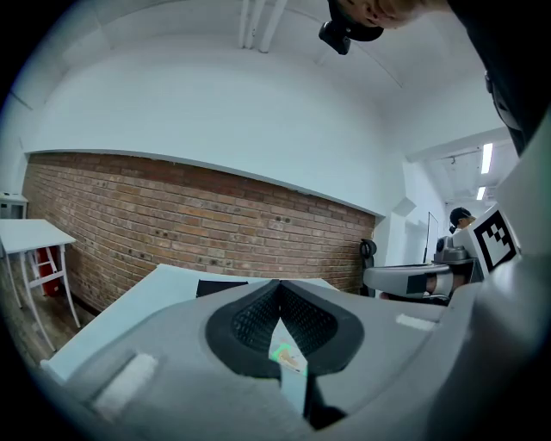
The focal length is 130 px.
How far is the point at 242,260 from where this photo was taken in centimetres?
81.3

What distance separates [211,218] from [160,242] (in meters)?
0.37

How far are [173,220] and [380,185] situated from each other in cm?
179.1

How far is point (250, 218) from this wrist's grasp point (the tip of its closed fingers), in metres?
0.75

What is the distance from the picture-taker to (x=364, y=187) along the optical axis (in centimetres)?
100.7

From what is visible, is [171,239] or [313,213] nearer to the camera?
[171,239]

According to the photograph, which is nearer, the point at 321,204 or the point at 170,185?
the point at 170,185

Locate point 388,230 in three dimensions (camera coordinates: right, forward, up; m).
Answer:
(1.146, 1.086, -0.129)

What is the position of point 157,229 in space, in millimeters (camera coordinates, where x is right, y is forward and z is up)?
(-745, 646, -73)

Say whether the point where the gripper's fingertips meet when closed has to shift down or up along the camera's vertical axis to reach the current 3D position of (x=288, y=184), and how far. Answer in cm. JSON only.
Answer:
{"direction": "up", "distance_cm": 26.4}

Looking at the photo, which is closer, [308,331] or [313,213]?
[308,331]

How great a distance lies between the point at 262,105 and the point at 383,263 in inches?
68.46

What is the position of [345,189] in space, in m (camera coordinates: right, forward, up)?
(0.535, 0.928, 0.218)

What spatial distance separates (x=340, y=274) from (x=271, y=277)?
0.67m

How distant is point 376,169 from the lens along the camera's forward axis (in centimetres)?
108.1

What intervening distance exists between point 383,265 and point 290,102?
1.69m

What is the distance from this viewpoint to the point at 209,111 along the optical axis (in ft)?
2.03

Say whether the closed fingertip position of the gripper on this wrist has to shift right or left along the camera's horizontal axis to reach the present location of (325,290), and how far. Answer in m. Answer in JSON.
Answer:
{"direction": "right", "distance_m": 0.026}

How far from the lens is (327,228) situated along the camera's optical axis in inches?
40.50

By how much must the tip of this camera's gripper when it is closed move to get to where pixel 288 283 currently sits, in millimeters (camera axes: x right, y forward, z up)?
(2, -7, -3)

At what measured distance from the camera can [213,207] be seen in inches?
30.06

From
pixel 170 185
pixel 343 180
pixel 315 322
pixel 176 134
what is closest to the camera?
pixel 315 322

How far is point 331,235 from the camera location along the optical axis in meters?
1.04

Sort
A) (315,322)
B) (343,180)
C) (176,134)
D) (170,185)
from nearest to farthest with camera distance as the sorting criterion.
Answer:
(315,322), (176,134), (170,185), (343,180)

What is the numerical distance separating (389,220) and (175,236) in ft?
6.02

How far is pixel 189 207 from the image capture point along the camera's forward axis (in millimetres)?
716

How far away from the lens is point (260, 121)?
717 mm
